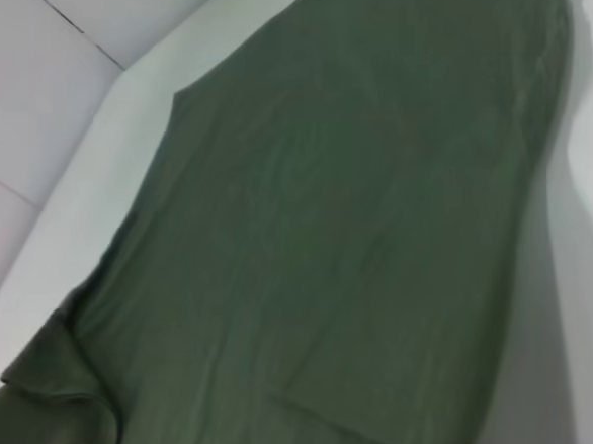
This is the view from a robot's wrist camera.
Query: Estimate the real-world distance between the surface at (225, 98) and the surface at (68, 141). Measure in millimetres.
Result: 558
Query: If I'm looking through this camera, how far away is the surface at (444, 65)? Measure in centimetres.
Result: 44.5
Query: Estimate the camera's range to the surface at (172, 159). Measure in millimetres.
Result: 750
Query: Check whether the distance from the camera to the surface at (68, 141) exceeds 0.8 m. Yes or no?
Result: yes
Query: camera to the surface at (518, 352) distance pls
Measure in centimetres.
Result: 28.1
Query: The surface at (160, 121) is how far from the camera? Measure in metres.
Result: 0.883
